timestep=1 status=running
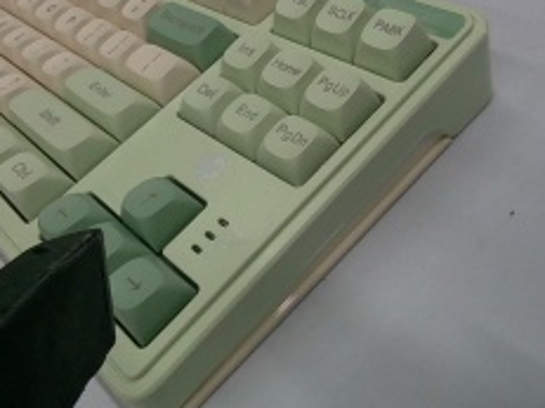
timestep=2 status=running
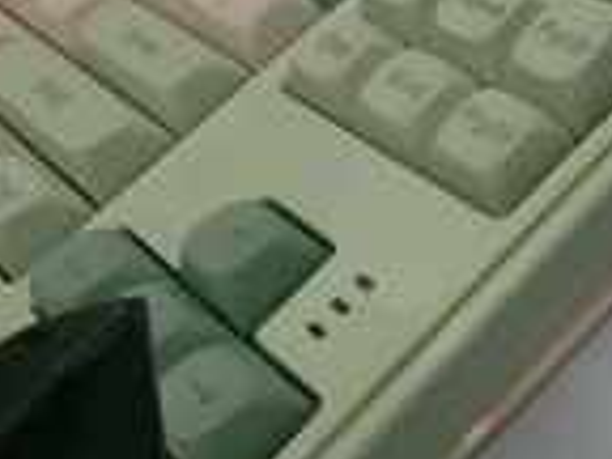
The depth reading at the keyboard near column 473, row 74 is 6 inches.
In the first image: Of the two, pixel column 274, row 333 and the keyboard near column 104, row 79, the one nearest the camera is pixel column 274, row 333.
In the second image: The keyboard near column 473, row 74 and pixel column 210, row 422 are 3 inches apart.
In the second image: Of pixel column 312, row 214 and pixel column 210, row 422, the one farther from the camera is pixel column 312, row 214.
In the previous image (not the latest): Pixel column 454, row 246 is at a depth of 6 inches.
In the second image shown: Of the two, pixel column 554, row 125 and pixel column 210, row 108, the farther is pixel column 210, row 108.
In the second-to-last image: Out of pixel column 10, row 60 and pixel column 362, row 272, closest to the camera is pixel column 362, row 272.
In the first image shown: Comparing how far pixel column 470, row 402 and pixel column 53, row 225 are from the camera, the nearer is pixel column 470, row 402.
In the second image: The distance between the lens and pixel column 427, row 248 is 5 inches.
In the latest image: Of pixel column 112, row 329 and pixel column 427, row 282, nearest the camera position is pixel column 112, row 329.
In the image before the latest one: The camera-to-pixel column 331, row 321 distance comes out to 6 inches.
